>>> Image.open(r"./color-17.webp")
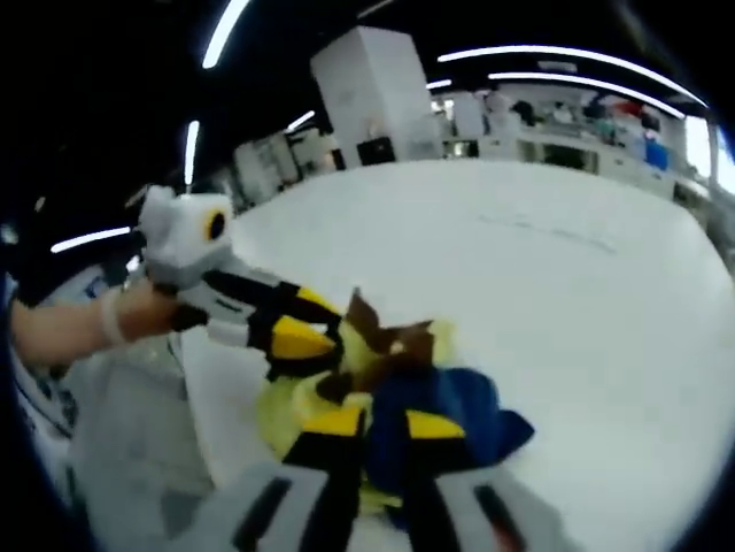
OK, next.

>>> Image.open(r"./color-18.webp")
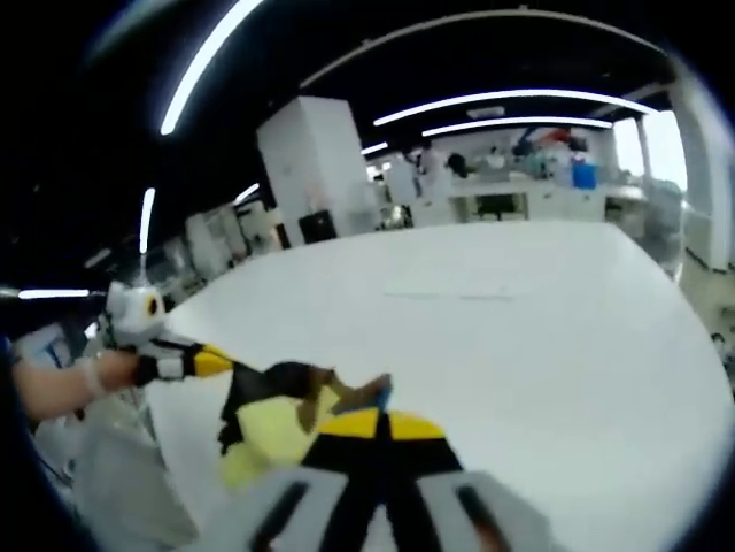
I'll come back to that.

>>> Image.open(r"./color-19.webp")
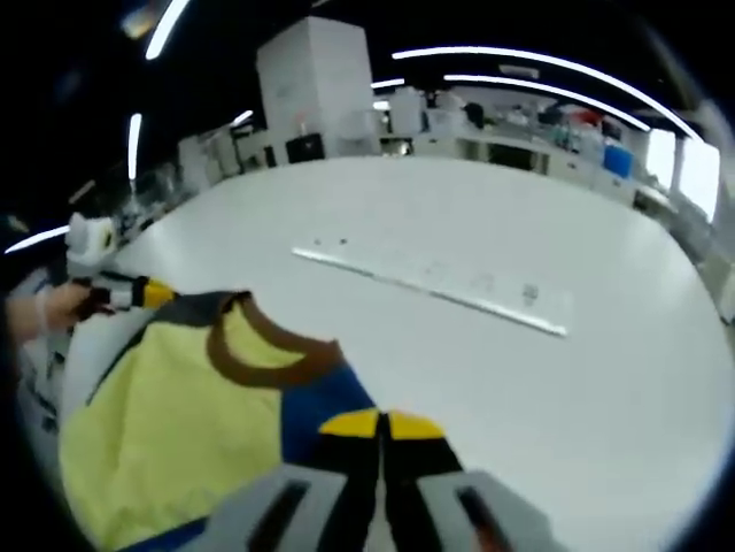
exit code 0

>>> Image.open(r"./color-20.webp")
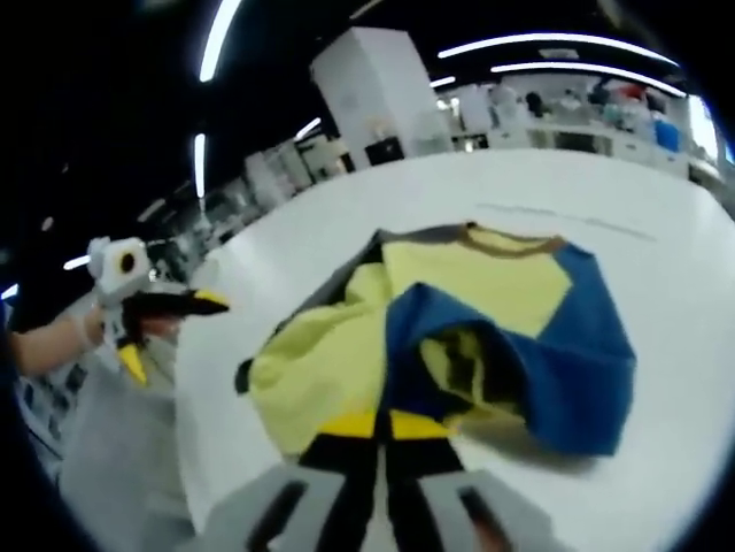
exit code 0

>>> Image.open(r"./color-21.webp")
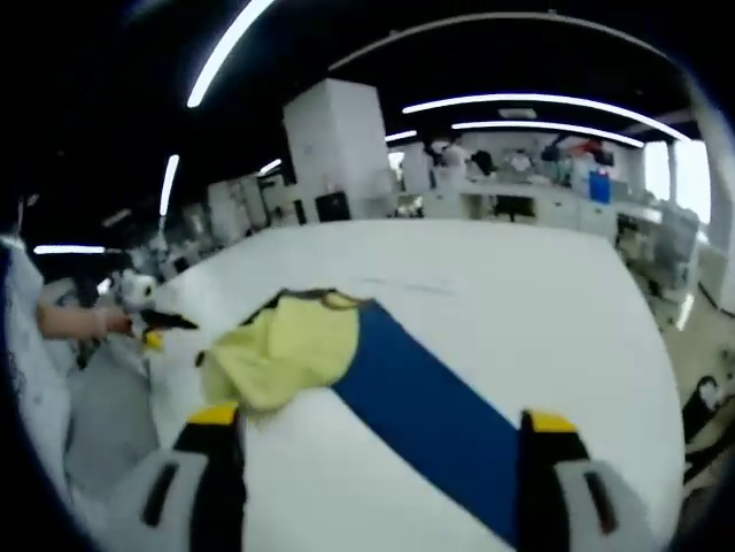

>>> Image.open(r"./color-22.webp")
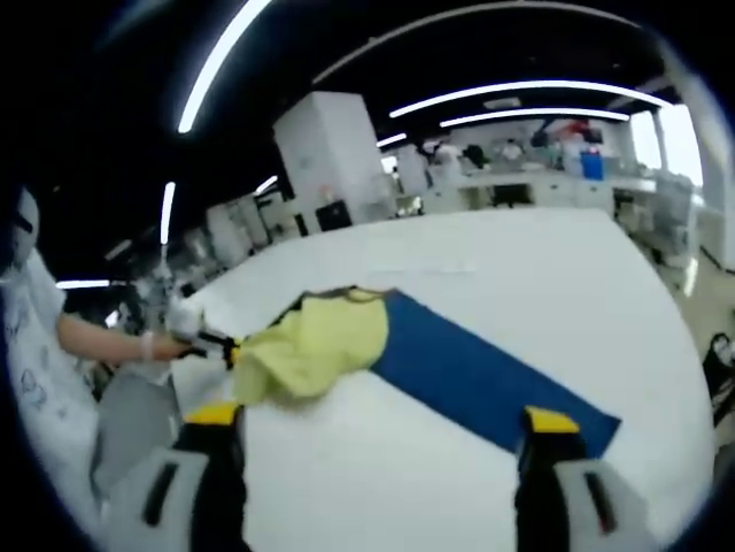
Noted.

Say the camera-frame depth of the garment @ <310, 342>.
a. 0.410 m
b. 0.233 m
a.
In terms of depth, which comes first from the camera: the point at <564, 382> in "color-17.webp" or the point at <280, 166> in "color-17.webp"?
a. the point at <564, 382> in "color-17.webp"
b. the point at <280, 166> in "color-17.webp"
a.
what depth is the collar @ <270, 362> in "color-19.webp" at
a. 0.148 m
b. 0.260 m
a.
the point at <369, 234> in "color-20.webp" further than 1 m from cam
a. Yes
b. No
b.
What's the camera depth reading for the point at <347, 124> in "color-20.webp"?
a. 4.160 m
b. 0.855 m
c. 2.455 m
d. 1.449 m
c.
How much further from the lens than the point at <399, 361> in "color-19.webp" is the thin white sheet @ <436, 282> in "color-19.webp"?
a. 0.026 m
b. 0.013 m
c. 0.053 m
c.
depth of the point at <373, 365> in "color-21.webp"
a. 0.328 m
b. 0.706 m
a.
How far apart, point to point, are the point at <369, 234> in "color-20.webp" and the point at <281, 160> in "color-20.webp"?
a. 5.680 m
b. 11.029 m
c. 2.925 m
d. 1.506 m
a.
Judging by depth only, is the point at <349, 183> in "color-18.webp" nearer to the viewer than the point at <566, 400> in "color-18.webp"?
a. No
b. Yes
a.
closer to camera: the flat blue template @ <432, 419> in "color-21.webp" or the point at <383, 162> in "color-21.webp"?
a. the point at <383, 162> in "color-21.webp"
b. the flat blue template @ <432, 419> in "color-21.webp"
b.
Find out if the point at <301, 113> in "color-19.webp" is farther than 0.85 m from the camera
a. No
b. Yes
b.
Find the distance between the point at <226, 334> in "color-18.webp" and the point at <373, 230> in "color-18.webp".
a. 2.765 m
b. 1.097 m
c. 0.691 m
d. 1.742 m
a.
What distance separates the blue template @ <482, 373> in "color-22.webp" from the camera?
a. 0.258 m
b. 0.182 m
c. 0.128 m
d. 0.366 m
a.
